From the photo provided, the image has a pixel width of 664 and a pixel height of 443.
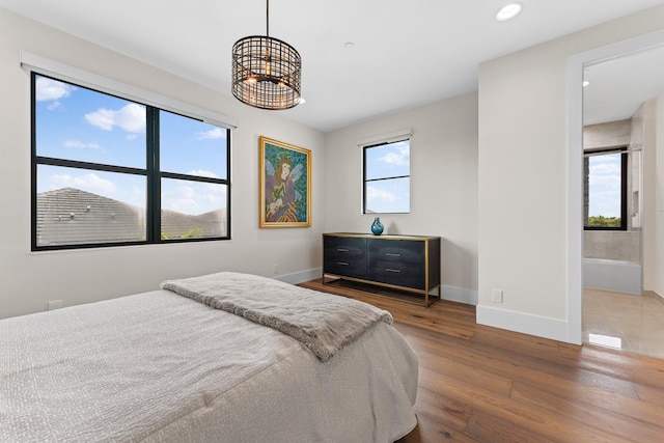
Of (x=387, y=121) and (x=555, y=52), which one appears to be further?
(x=387, y=121)

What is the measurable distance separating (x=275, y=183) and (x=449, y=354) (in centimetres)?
300

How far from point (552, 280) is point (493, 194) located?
90 centimetres

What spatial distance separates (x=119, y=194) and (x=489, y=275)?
3.68 metres

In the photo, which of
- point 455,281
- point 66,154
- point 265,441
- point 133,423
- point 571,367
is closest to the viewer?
point 133,423

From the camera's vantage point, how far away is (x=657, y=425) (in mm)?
1354

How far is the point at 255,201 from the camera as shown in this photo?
373 cm

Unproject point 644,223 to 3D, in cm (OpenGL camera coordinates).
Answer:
(302, -2, -262)

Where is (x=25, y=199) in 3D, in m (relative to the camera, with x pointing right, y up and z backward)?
(-2.37, 0.17, -2.10)

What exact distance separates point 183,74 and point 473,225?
3.73 m

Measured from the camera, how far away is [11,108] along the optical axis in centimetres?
205

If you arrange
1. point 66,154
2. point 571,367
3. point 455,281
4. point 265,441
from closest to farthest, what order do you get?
point 265,441
point 571,367
point 66,154
point 455,281

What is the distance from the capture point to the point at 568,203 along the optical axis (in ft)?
7.50

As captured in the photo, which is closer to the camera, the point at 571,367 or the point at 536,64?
the point at 571,367

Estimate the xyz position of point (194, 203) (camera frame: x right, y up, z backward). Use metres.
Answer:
(-1.60, 0.21, -3.17)

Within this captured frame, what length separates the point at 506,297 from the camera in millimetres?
2578

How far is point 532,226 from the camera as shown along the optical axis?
2449 millimetres

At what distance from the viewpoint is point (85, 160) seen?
2424mm

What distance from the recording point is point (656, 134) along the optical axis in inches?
100

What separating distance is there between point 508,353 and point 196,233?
325 cm

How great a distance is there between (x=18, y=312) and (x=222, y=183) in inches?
80.7

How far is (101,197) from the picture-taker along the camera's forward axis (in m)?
2.51
